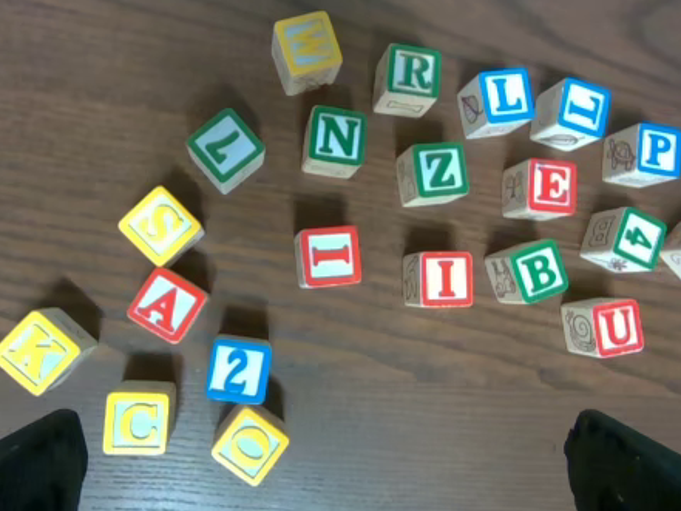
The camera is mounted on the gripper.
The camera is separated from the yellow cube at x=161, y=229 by 25.0 cm.
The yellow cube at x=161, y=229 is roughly 3.3 cm across.
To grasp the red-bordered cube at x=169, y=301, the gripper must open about 3.0 cm.
